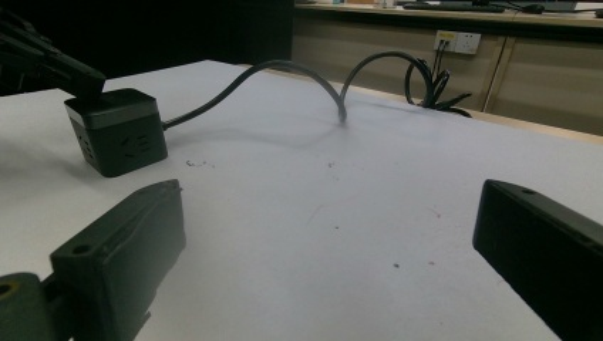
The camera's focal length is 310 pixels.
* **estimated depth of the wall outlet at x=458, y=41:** 51 in
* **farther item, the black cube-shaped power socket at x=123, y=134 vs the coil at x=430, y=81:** the coil
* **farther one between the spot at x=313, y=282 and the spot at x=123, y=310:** the spot at x=313, y=282
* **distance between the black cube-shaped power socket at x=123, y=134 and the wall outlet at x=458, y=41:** 56 in
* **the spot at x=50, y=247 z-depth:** 7 in
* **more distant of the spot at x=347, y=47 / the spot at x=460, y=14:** the spot at x=347, y=47
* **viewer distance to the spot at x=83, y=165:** 11 in
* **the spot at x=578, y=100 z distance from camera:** 46 in
